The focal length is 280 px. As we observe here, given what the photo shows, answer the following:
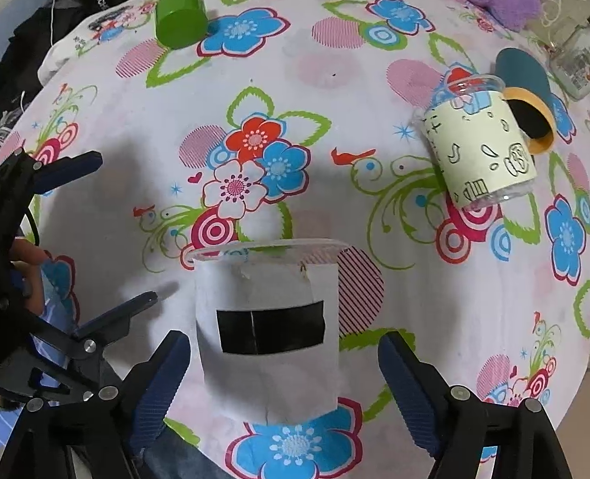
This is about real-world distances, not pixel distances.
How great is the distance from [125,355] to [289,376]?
13.0 centimetres

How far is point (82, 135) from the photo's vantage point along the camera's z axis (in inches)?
7.71

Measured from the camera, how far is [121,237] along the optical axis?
175mm

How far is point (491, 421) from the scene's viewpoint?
0.181 ft

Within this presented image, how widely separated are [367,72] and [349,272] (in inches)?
6.57

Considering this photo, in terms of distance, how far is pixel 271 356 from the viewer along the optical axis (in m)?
0.101

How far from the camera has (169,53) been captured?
21.3 centimetres

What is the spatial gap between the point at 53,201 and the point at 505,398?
0.415 meters

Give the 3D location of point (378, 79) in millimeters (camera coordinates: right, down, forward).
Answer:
(69, -133, 201)

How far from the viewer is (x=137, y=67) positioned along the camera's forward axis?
0.695 feet

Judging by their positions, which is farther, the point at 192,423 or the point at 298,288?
the point at 192,423

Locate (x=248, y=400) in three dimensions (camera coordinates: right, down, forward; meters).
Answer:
(-0.019, 0.066, 0.102)

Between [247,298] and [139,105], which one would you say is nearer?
[247,298]

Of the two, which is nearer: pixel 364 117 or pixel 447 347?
pixel 447 347

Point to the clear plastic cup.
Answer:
(266, 314)

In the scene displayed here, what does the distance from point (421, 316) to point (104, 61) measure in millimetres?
394

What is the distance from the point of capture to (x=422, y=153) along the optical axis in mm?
186

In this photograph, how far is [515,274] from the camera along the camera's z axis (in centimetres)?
16.8
